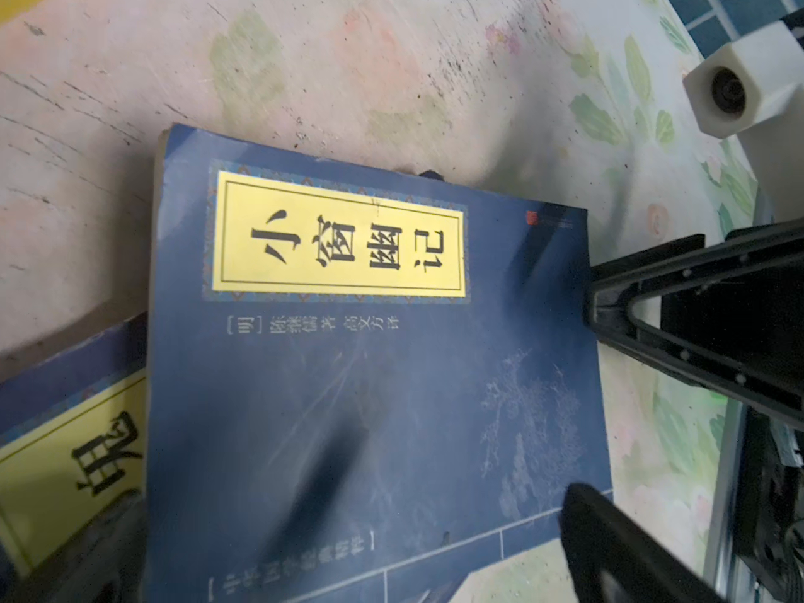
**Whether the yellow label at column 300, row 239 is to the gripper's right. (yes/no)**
No

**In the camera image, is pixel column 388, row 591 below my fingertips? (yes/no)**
Yes

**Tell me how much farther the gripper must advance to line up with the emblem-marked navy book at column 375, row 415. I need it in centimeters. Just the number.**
3.4

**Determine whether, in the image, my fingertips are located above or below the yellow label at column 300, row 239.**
Below

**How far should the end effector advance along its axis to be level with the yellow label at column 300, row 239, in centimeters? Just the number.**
4.9

